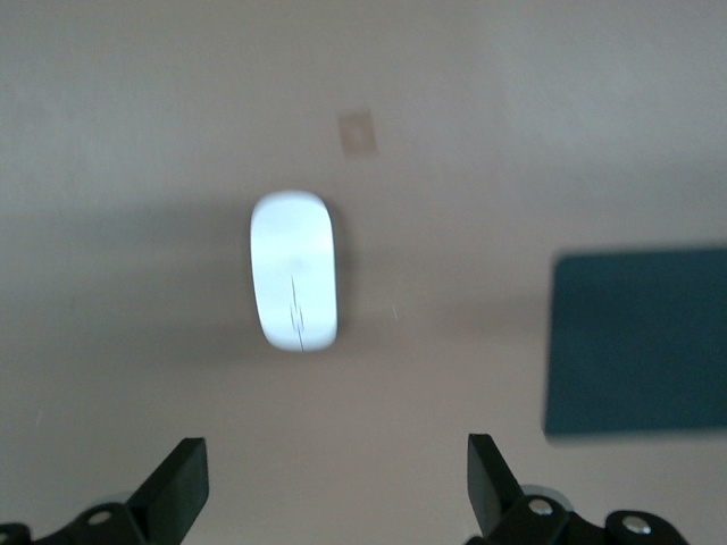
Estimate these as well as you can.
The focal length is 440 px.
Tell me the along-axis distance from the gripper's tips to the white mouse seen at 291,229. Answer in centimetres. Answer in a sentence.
The white mouse seen at 291,229 lies ahead of the gripper tips, along the gripper axis, by 15.9 centimetres.
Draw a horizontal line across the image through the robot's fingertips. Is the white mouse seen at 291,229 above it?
Yes.
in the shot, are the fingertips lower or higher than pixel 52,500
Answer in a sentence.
The fingertips are higher in the shot.
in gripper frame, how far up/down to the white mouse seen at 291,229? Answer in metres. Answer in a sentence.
In gripper coordinates, the vertical correction needed to align with the white mouse seen at 291,229 is 0.083 metres up.
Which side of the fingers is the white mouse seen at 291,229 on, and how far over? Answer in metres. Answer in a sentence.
The left/right gap between the gripper fingers and the white mouse seen at 291,229 measures 0.044 metres left.
